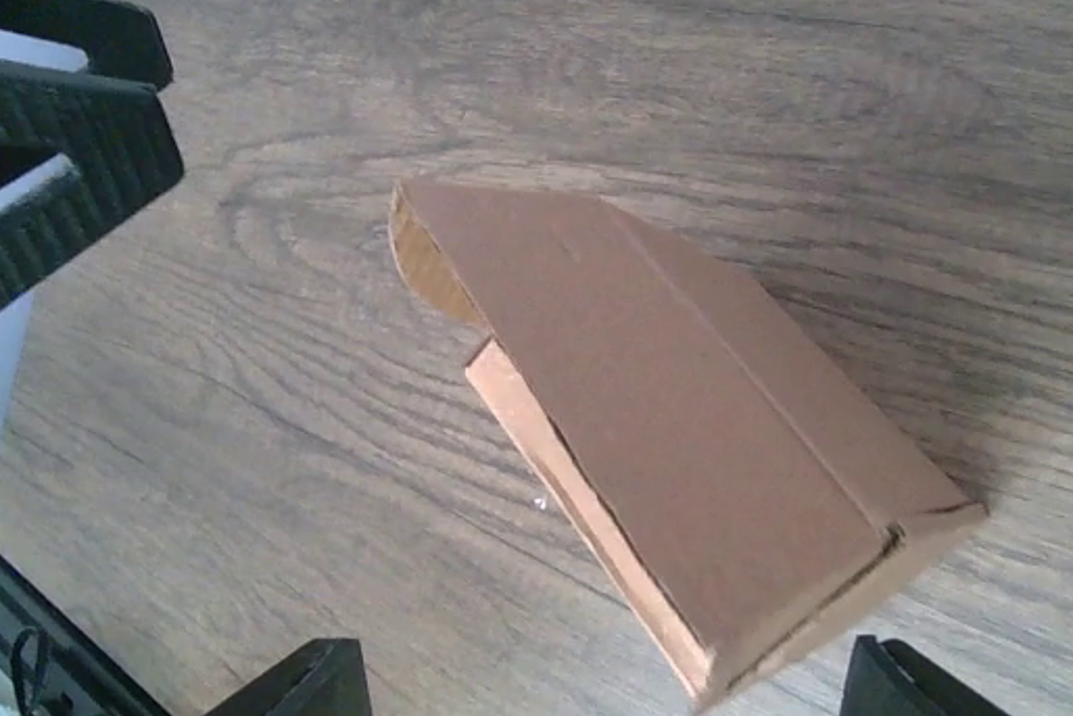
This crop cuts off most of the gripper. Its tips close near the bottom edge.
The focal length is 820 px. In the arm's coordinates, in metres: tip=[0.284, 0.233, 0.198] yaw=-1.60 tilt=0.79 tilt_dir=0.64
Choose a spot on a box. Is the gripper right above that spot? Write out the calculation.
Box: at (748, 497)
Going straight down, the gripper lands at: (728, 646)
Offset right in the picture ≈ -0.006 m (measured in the arm's xy plane; from this camera angle, the point appears right of the landing spot)
Offset up in the picture ≈ 0.023 m
Picture right, in the arm's axes = (cos(yaw), sin(yaw)) = (cos(-1.60), sin(-1.60)) = (-0.029, -1.000)
Picture up, in the arm's axes = (-sin(yaw), cos(yaw)) = (1.000, -0.029)
Move = offset right * picture right + offset up * picture up = -0.006 * (-0.029, -1.000) + 0.023 * (1.000, -0.029) = (0.023, 0.005) m
Target = tip + move = (0.284, 0.233) + (0.023, 0.005) = (0.307, 0.238) m
Length of the move = sqrt(0.023^2 + 0.005^2) = 0.024 m
Lined up (within 0.02 m)? 0.024 >= 0.02, so no
